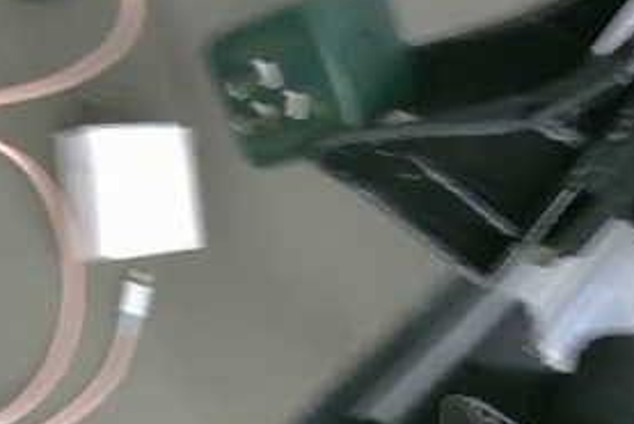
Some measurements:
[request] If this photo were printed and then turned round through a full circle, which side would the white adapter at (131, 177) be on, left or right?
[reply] Left.
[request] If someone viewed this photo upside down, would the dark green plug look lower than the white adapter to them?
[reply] Yes.
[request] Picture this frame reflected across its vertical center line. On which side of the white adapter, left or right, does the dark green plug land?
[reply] Left.
